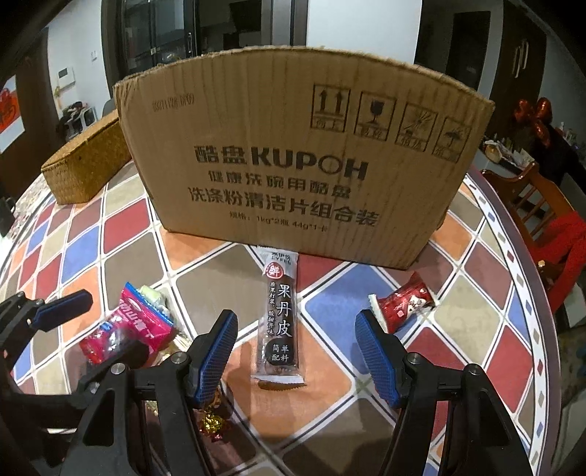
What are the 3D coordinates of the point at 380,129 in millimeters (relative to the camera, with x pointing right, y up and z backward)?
(40, 59, -92)

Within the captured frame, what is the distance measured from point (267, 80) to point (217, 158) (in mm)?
58

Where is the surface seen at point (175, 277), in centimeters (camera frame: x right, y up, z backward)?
(-10.1, -2.1, -16.9)

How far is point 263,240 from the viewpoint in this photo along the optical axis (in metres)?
0.181

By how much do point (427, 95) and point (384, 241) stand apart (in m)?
0.105

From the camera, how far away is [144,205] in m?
0.229

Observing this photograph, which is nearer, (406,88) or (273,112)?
(406,88)

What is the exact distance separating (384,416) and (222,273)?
0.160m

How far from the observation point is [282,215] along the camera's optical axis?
15.3cm

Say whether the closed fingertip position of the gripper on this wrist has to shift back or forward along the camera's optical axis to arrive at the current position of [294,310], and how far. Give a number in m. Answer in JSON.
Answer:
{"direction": "forward", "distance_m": 0.020}

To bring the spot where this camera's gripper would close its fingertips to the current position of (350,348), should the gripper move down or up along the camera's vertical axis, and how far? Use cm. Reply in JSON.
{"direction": "down", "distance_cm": 2.9}

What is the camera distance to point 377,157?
0.104m

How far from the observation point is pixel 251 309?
6.15 inches

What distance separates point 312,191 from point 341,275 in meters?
0.076

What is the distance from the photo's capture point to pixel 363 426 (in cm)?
10.6

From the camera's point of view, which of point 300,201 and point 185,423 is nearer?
point 185,423

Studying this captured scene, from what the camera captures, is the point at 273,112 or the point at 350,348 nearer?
the point at 273,112

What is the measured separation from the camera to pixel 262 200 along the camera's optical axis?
0.477ft

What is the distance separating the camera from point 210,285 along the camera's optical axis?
0.546ft

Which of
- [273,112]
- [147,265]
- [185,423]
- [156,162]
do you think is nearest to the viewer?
[185,423]

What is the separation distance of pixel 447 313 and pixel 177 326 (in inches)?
8.45

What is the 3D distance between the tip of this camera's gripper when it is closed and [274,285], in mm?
30

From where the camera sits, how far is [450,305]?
0.522 ft

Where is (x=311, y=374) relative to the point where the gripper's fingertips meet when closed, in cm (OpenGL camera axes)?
(0.8, -4.2, 0.0)

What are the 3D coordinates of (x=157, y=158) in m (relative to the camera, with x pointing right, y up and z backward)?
(-0.097, 0.065, -0.126)

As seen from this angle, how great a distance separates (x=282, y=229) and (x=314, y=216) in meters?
0.028

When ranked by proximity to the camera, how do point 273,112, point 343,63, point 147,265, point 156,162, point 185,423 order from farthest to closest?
point 147,265 → point 156,162 → point 273,112 → point 343,63 → point 185,423
